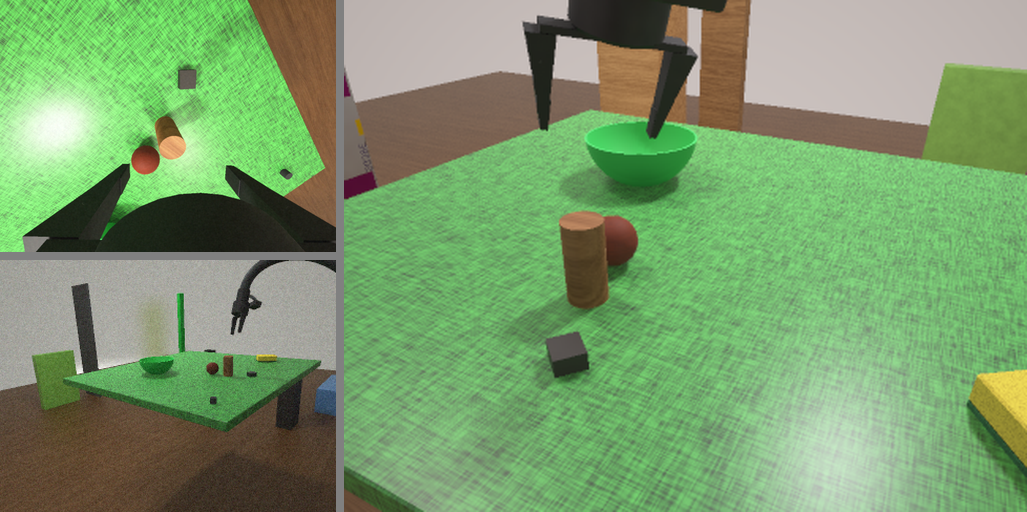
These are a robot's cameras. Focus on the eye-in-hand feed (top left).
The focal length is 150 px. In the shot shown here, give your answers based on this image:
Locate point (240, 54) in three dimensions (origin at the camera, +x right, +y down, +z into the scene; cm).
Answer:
(13.3, -13.2, 27.9)

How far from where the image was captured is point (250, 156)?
38.3cm

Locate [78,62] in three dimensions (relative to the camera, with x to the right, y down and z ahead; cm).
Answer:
(-14.4, -10.2, 24.3)

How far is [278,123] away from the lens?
1.169ft

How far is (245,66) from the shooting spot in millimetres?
289

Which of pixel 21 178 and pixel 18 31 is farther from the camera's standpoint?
pixel 21 178

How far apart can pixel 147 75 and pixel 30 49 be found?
17.7 centimetres

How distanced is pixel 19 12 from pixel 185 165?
0.383 meters

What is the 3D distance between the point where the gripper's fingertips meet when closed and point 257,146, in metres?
0.322

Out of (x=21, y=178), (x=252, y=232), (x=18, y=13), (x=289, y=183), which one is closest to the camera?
(x=252, y=232)

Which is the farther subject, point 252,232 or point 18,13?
point 18,13

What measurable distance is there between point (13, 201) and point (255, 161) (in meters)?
0.568

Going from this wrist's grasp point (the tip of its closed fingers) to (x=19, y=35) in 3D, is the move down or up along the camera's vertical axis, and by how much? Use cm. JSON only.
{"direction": "up", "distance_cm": 17.0}

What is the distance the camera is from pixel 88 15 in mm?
221

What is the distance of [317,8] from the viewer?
3.577 feet

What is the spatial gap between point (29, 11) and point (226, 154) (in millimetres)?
433

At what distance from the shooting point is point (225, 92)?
0.304m

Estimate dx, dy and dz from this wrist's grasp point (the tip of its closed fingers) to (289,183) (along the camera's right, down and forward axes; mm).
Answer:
(355, 132, 319)

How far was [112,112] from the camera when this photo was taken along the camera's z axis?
28.3cm

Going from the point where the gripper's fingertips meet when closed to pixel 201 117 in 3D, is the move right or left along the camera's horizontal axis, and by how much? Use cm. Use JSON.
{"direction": "right", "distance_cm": 6.0}

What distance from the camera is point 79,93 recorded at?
261mm

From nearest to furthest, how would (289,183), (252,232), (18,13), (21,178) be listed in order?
1. (252,232)
2. (18,13)
3. (21,178)
4. (289,183)

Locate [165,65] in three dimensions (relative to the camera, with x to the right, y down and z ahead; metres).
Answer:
(-0.003, -0.106, 0.266)

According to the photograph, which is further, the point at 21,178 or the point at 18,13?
the point at 21,178

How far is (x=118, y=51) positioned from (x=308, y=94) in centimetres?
176.5

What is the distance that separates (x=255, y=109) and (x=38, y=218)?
552 millimetres

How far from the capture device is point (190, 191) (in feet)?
1.308
